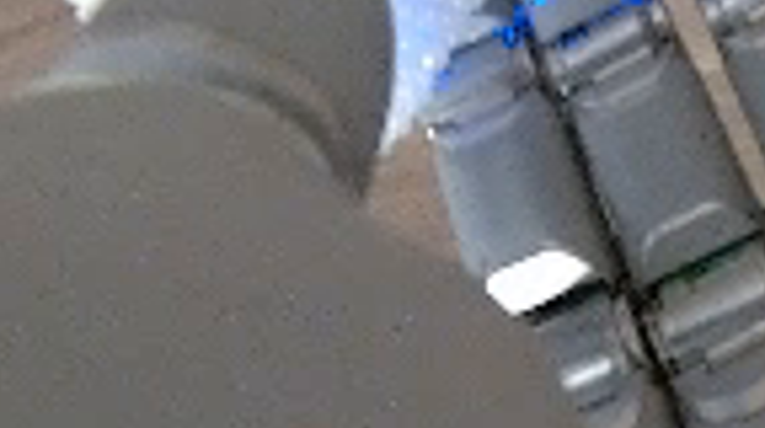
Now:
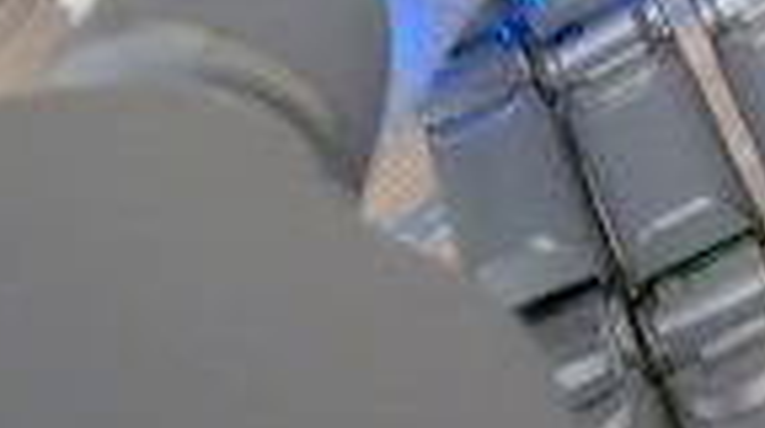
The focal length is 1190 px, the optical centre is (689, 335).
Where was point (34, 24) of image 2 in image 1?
out of view
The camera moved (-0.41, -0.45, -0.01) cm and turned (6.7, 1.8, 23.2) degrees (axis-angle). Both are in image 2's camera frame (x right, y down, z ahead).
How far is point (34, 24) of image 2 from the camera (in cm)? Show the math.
In image 1: out of view, so can't triangulate
Depth by eye ≈ 17.0 cm
